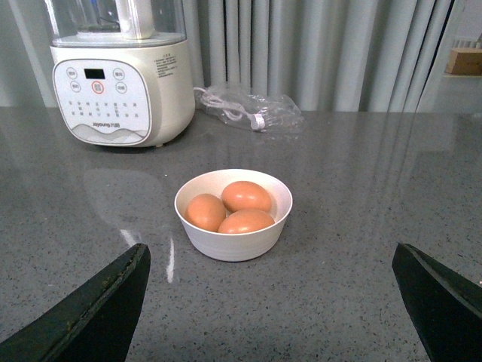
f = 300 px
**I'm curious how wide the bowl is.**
Approximately 4.3 inches

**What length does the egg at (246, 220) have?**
Approximately 2.0 inches

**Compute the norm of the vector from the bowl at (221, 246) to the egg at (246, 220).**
Approximately 1.3 inches

